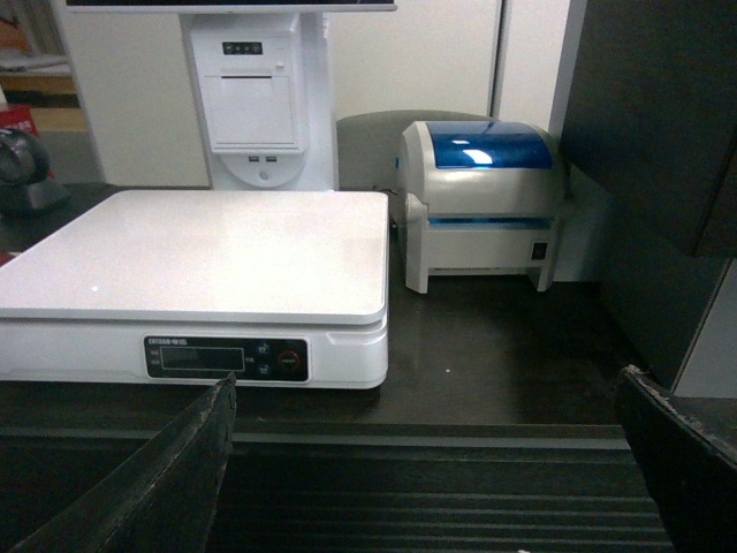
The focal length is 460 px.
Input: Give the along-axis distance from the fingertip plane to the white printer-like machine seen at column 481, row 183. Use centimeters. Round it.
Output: Around 40cm to go.
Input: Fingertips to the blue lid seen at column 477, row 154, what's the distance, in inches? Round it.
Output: 17in in a straight line.
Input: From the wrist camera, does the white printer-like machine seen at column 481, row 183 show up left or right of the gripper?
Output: Right!
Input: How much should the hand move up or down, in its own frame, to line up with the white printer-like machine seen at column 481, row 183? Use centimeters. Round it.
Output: Move 8cm down.
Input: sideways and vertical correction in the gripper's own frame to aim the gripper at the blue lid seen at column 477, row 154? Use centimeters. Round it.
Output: You'd move 9cm right and 5cm down.
